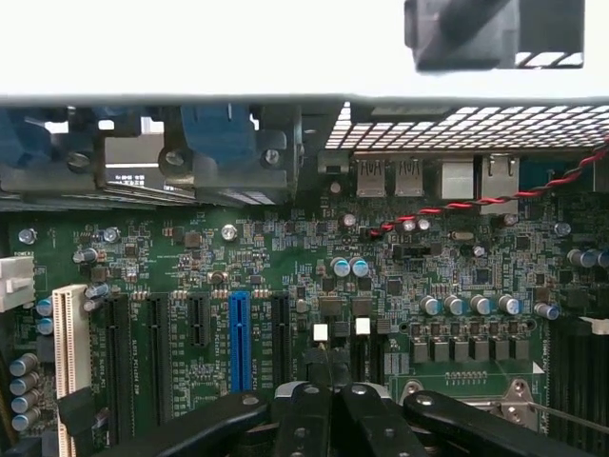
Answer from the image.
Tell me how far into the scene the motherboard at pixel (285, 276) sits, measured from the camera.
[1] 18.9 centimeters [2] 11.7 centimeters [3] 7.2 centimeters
[1] 18.9 centimeters
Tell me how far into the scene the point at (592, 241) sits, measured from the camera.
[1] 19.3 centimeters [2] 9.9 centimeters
[1] 19.3 centimeters
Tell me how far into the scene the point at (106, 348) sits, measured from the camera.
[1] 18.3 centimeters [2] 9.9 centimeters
[1] 18.3 centimeters
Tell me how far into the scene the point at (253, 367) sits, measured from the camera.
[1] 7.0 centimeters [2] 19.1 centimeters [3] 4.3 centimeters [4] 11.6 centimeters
[2] 19.1 centimeters
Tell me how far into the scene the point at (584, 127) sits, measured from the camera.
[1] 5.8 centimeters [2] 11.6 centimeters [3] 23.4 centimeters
[2] 11.6 centimeters
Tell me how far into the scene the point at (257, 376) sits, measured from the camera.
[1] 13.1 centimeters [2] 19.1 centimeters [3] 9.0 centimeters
[2] 19.1 centimeters
